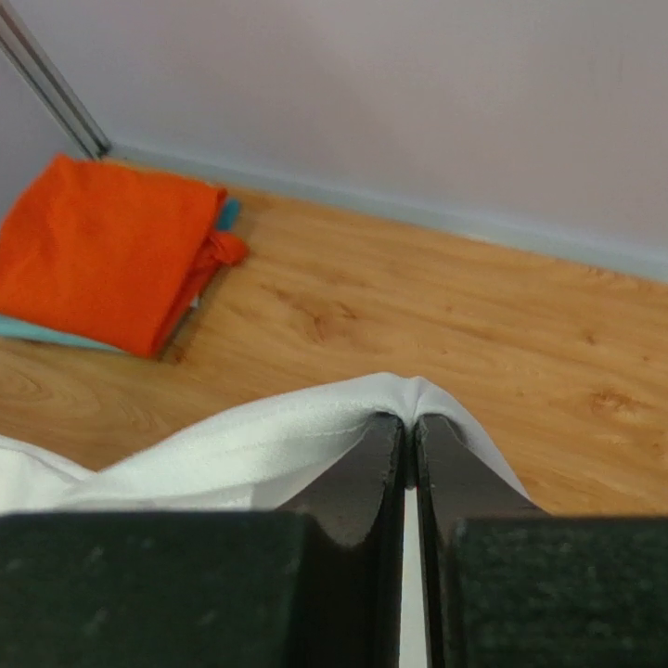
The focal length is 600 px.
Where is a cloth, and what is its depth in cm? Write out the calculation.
Pixel: (112, 249)
Edge pixels: (5, 221), (208, 280)
Span in the image = √((208 - 5)² + (280 - 221)²) = 211 px
Actual span ≈ 22.9 cm
Depth = focal length × actual span / span in the image = 600 × 22.9 / 211 = 65.1 cm
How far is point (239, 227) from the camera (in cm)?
73.0
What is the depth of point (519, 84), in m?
0.52
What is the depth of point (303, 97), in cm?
63.0
